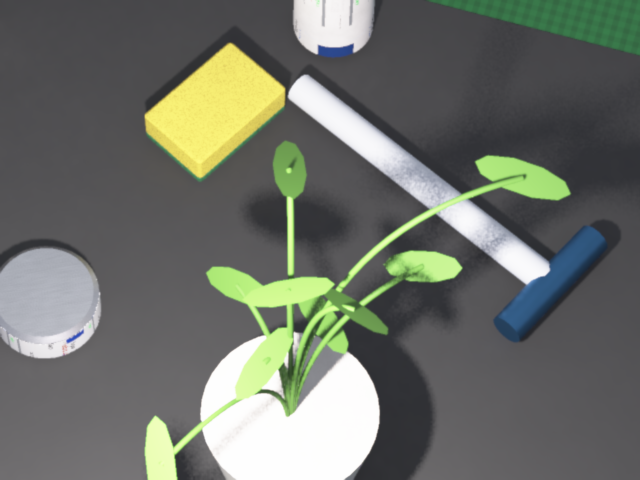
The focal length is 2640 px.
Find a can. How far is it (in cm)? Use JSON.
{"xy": [48, 302], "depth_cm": 204.6}
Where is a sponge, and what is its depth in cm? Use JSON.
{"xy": [215, 111], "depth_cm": 213.0}
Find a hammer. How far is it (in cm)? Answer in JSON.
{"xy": [462, 215], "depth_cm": 210.0}
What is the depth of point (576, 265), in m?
2.081
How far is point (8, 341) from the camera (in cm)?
205.5
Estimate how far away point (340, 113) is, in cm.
214.0
